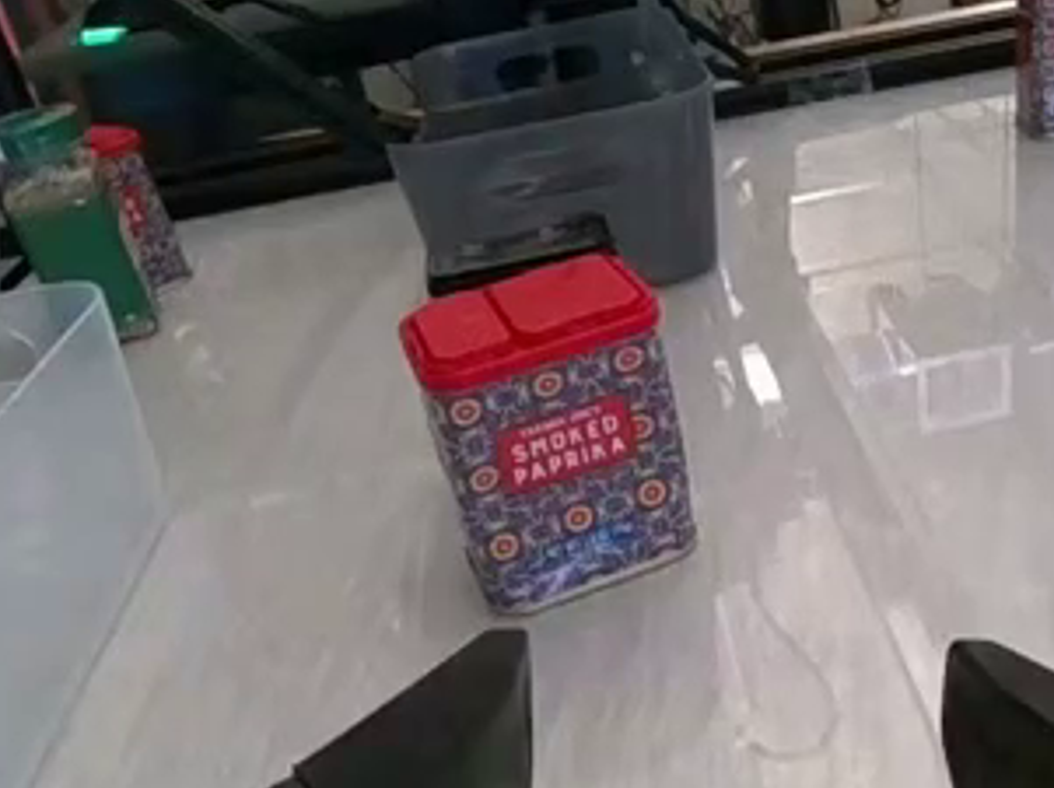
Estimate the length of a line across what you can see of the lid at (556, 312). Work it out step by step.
Actual span ≈ 6.7 cm
Edge pixels: (406, 357), (645, 287)
Span in pixels = √((645 − 406)² + (357 − 287)²) = 249 px
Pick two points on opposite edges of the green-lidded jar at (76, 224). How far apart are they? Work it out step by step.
Actual span ≈ 4.5 cm
Edge pixels: (22, 247), (113, 210)
Span in pixels = √((113 − 22)² + (247 − 210)²) = 98 px
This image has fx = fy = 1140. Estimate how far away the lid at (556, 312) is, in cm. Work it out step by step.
Distance from the camera = focal length × actual span / span in pixels = 1140 × 6.7 / 249 = 30.7 cm
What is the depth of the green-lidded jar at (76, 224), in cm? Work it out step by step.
Distance from the camera = focal length × actual span / span in pixels = 1140 × 4.5 / 98 = 52.3 cm
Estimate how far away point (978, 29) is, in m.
0.783
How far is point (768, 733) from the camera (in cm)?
26.6
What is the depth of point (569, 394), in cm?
30.7
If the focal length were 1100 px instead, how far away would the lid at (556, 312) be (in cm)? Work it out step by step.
Distance from the camera = focal length × actual span / span in pixels = 1100 × 6.7 / 249 = 29.6 cm
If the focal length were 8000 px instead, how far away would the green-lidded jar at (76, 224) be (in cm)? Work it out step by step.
Distance from the camera = focal length × actual span / span in pixels = 8000 × 4.5 / 98 = 367.3 cm
